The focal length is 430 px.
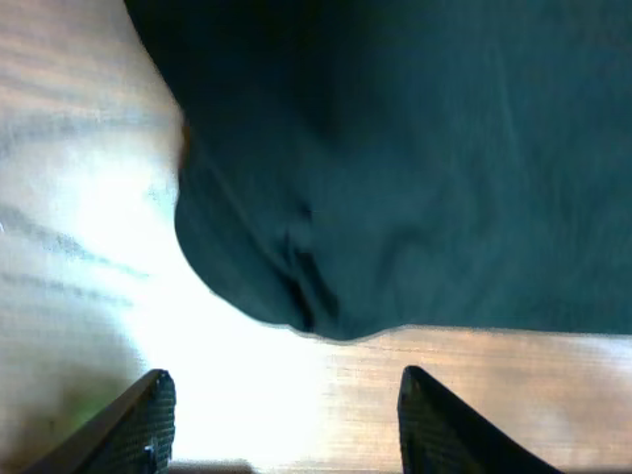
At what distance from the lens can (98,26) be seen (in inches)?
5.88

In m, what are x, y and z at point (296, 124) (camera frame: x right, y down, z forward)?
(-0.008, -0.045, 0.172)

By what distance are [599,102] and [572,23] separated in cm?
4.2

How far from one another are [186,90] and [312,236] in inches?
3.15

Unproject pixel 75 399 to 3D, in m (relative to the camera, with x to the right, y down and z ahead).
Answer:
(-0.119, 0.081, 0.201)

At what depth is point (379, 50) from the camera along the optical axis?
0.17 meters

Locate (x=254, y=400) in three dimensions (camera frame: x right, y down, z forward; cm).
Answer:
(-3.4, 8.9, 23.1)

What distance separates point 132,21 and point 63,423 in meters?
0.19

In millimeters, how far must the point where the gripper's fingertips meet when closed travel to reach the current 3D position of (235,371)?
135

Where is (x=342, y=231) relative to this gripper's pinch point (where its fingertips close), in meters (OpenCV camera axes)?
(0.021, -0.036, 0.097)

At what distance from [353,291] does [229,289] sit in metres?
0.06

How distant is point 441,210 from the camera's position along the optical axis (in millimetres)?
204

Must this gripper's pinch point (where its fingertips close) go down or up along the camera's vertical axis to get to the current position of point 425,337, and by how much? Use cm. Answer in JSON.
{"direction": "down", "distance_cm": 2.3}

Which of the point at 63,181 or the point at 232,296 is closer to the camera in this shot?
the point at 63,181

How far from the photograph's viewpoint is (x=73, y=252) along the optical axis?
0.576ft

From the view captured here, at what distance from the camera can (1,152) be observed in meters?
0.15

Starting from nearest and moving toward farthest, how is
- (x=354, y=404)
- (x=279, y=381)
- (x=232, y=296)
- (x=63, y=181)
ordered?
(x=63, y=181)
(x=232, y=296)
(x=279, y=381)
(x=354, y=404)

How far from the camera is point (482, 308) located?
0.24 metres

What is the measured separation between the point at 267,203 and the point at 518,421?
9.28 inches

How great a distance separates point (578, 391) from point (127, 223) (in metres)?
0.30

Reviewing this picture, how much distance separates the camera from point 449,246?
0.21m

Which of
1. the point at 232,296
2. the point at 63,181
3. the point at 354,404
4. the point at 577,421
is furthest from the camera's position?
the point at 577,421

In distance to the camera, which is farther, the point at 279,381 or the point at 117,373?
the point at 279,381

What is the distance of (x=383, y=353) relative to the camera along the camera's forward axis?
24.3cm

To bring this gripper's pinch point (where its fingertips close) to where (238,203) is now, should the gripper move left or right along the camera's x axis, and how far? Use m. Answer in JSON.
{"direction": "left", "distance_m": 0.023}

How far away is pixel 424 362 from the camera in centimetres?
25.3

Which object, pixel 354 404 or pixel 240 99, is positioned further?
pixel 354 404
